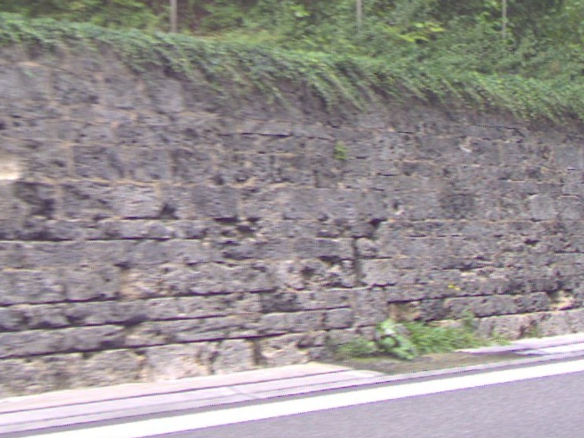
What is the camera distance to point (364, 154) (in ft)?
29.3

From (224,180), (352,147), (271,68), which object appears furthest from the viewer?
(352,147)

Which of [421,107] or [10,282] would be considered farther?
[421,107]

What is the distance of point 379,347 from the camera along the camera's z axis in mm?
8280

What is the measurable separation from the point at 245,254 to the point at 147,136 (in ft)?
4.53

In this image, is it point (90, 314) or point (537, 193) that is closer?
point (90, 314)

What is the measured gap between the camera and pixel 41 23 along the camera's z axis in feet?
21.8

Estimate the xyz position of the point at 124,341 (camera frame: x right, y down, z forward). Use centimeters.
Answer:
(-134, 94, 650)

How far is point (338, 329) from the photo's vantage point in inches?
317

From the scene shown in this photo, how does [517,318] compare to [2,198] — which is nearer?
[2,198]

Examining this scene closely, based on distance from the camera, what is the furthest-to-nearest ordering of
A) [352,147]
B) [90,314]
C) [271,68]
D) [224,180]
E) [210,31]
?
[210,31] → [352,147] → [271,68] → [224,180] → [90,314]

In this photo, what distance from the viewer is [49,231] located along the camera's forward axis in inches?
248

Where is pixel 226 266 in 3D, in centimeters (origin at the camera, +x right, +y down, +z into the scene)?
(-59, 40, 731)

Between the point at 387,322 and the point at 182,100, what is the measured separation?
2920 millimetres

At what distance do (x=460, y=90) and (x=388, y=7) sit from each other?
1321mm

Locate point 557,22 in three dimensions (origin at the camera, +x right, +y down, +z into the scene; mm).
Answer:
(3755, -2758, 12966)

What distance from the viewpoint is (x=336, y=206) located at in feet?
27.7

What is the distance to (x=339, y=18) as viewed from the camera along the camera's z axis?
30.9 feet

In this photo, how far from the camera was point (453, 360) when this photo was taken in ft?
26.0

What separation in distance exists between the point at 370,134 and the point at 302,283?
6.37ft

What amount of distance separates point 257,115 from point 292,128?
1.38ft

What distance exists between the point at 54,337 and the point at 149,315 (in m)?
0.89

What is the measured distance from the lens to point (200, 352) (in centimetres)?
702
